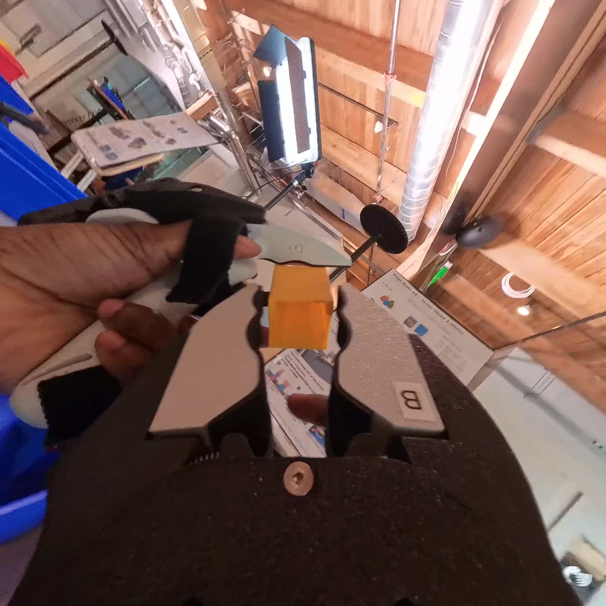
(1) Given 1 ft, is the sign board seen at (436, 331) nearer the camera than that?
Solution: nope
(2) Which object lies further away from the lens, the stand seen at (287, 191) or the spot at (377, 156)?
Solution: spot at (377, 156)
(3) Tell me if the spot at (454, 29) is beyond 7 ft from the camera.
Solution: nope
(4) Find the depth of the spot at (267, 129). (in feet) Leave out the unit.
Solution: 2.9
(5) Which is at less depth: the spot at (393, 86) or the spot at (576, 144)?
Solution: spot at (576, 144)
